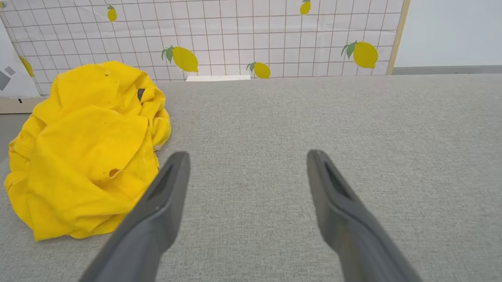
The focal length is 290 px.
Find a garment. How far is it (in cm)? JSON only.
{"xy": [83, 158], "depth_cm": 26.8}
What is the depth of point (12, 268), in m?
0.238
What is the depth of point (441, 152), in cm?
29.8
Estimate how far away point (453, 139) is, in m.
0.314
